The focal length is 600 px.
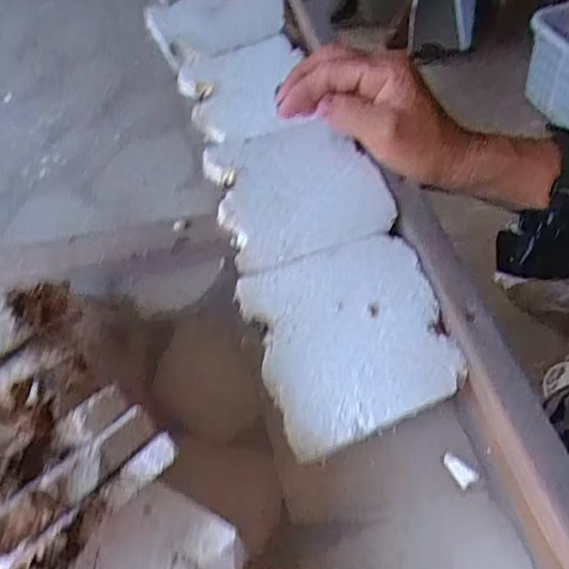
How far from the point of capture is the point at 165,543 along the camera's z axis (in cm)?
25.4

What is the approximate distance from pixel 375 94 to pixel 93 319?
0.223m

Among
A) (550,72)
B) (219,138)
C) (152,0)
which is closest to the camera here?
(219,138)

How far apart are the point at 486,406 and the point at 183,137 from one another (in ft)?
1.075

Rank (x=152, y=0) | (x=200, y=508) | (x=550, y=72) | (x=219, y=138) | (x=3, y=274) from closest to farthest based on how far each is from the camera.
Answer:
(x=200, y=508)
(x=3, y=274)
(x=219, y=138)
(x=152, y=0)
(x=550, y=72)

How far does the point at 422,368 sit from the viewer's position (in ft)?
1.043

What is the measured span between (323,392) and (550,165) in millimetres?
212

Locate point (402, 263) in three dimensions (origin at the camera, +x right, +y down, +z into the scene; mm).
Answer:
(70, -13, 352)

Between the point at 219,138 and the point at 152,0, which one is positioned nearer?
the point at 219,138

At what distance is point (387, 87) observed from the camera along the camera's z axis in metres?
0.365

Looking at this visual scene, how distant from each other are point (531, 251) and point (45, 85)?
0.383m

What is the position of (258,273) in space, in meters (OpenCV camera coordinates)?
(-0.015, -0.007, 0.349)

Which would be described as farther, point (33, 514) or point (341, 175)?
point (341, 175)

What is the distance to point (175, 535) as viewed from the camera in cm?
25.6

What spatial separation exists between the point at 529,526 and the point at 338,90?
0.883 ft

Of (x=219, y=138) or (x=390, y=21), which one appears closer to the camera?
(x=219, y=138)

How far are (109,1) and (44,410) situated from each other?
0.458m

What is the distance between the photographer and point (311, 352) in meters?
0.325

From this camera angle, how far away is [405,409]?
0.311 metres

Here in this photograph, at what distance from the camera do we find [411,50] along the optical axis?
1.989m

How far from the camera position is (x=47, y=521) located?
0.757 feet

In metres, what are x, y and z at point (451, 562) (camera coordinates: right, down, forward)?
(0.085, 0.142, 0.305)

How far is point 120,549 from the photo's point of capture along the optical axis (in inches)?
10.22
